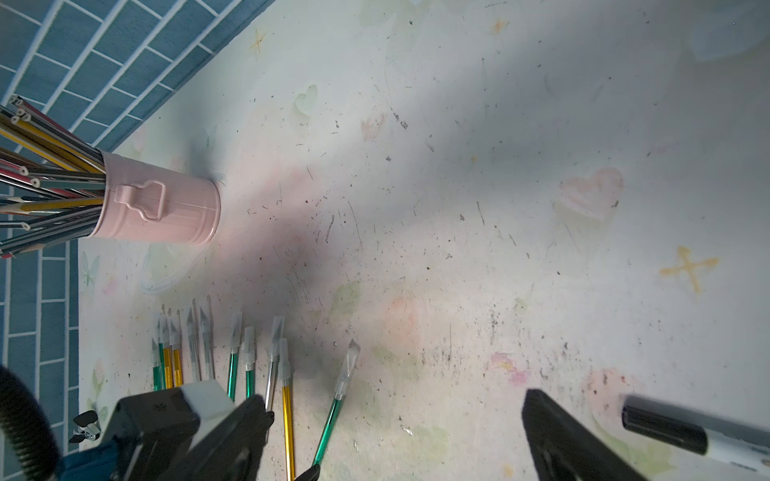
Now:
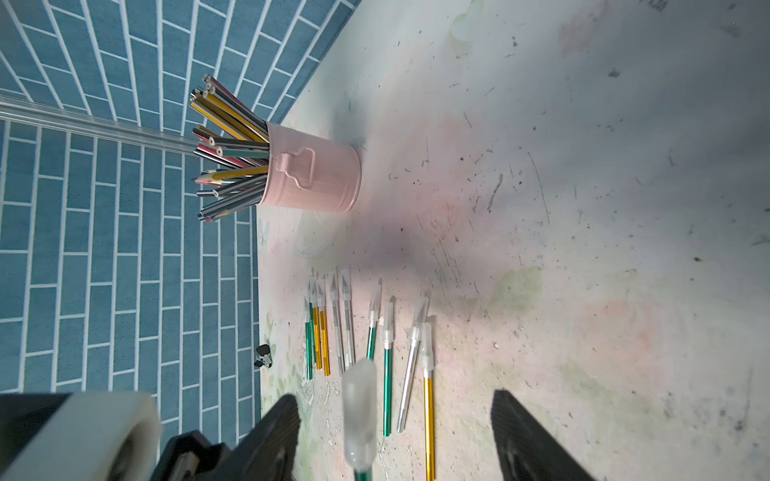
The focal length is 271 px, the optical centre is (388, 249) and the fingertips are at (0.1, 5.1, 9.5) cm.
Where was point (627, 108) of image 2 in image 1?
[395, 180]
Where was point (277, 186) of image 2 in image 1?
[115, 218]
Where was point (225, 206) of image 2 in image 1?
[39, 239]
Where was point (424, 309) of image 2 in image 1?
[281, 326]
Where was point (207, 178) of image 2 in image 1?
[16, 209]
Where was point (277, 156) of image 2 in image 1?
[115, 188]
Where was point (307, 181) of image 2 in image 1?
[155, 213]
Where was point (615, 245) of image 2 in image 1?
[395, 262]
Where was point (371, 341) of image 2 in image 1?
[232, 369]
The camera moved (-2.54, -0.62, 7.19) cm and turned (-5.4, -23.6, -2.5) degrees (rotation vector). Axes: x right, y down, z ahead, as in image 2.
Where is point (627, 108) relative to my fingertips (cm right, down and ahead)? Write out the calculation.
In image 1: (395, 180)
Lens distortion: small
Corrected for the turn = (395, 180) rotated by (5.4, 23.6, 2.5) degrees = (521, 146)
Parallax in x = 521 - 627 = -106 px
Pixels from centre = 521 - 388 = 133 px
Depth = (focal length * move right - pixels from centre * move ahead) / parallax = (271 * (-2.54) - 133 * 7.19) / (-106) = (-688.34 - 956.27) / (-106) = -1644.61 / (-106) = 15.5 cm
Right of the camera ~ 13.7 cm
Down from the camera ~ -7.6 cm
From the fingertips = (right, down, depth) - fingertips = (13.7, -7.6, 15.5) - (0.1, 5.1, 9.5) = (13.6, -12.7, 6.0) cm
Would closing now pinch that exact spot? no
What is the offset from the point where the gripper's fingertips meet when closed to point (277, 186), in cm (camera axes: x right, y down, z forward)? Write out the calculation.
In image 1: (115, 218)
Lens distortion: small
Corrected for the turn = (115, 218) rotated by (5.4, 23.6, 2.5) degrees = (280, 195)
Parallax in y = 195 - 186 = 9 px, too small to triangulate
Estimated depth ~ 30.4 cm
Right of the camera ~ -12.4 cm
Down from the camera ~ -6.6 cm
From the fingertips = (right, down, depth) - fingertips = (-12.4, -6.6, 30.4) - (0.1, 5.1, 9.5) = (-12.5, -11.7, 20.9) cm
Would closing now pinch that exact spot? no
